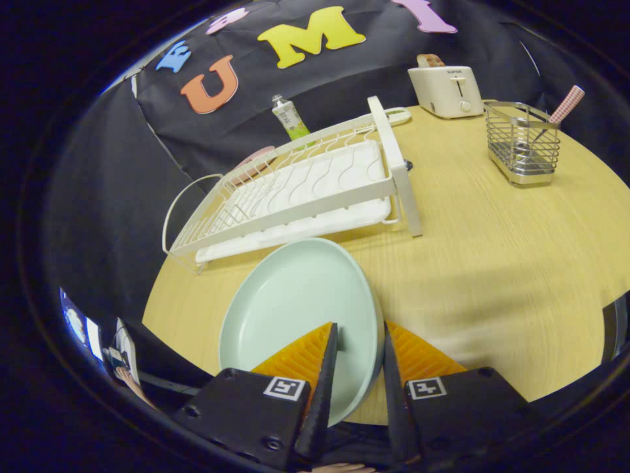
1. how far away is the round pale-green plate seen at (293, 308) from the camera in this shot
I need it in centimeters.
About 19.2cm from the camera.
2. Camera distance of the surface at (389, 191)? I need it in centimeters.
The camera is 15.2cm from the surface at (389, 191).
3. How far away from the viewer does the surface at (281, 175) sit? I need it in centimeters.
Somewhere near 45.2cm.
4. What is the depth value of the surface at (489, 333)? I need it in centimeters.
Maybe 9.7cm.
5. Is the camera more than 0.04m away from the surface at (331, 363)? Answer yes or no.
Yes.
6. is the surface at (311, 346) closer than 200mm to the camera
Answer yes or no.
Yes.
